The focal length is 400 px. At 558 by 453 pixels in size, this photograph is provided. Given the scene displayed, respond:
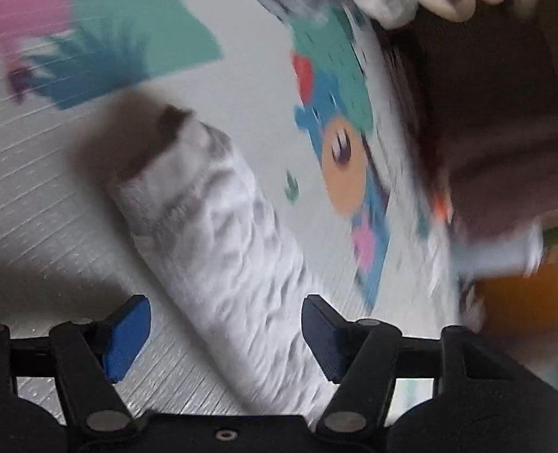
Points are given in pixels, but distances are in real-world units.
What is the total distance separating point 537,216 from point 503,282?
44.24 inches

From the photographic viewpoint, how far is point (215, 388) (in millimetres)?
168

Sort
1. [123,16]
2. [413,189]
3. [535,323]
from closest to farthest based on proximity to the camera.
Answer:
[123,16] → [413,189] → [535,323]

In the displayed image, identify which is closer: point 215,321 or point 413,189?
point 215,321

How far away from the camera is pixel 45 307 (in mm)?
109

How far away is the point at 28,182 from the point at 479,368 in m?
0.135

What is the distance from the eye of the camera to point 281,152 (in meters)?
0.268

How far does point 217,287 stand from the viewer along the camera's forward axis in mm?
181

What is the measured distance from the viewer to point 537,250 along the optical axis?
1273 millimetres

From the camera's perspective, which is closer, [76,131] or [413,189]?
[76,131]

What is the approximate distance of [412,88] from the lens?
1003mm

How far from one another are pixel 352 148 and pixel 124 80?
1.039 ft

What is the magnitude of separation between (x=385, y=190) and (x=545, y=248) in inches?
50.55

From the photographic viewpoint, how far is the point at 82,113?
129 millimetres

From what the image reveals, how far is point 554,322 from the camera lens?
169.9cm

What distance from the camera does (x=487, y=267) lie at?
1394 mm

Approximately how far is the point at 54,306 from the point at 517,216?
892 millimetres

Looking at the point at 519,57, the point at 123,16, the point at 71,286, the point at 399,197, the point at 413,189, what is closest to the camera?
the point at 71,286

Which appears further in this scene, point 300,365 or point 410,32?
point 410,32

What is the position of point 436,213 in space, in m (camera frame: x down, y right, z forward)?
(-0.034, 0.453, 1.098)

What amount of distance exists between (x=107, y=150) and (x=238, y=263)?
0.088 metres

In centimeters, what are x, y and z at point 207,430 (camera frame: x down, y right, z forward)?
(3.4, -1.1, 6.1)

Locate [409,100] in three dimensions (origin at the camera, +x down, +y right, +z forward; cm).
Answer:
(-31.6, 34.1, 96.0)
